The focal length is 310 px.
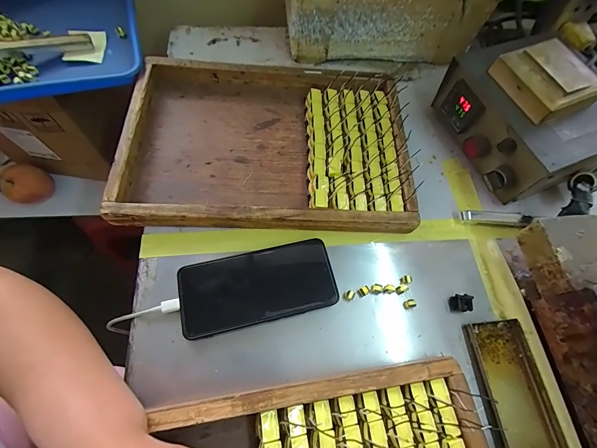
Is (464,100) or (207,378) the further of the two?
(464,100)

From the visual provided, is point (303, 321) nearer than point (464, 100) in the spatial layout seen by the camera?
Yes

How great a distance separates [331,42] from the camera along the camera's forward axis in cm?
44.6

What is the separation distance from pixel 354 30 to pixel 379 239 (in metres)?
0.305

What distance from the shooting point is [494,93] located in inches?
13.75

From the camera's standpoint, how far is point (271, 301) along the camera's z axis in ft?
1.045

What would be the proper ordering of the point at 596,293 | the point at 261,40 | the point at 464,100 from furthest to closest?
the point at 261,40 > the point at 464,100 > the point at 596,293

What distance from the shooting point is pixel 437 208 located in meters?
0.387

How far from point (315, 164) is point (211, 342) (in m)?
0.232

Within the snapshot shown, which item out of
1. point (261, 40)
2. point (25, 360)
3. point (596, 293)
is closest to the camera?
point (25, 360)

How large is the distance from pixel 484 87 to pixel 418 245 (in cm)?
19.8

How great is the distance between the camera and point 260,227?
0.355 meters

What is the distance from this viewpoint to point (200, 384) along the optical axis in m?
0.295

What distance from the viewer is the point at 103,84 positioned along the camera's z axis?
400 millimetres

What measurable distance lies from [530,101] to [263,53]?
0.361 m

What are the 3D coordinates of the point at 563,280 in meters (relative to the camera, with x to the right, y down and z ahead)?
(0.245, 0.052, 0.282)

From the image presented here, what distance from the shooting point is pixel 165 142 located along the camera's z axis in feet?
1.324

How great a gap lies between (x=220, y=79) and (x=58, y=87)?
19.8cm

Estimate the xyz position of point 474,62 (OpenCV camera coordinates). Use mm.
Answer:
(209, -192, 362)

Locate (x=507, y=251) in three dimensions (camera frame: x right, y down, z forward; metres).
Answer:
(0.255, 0.034, 0.372)

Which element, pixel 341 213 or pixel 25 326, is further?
pixel 341 213

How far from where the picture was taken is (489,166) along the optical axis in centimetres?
38.1

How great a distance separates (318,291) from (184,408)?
0.158 meters
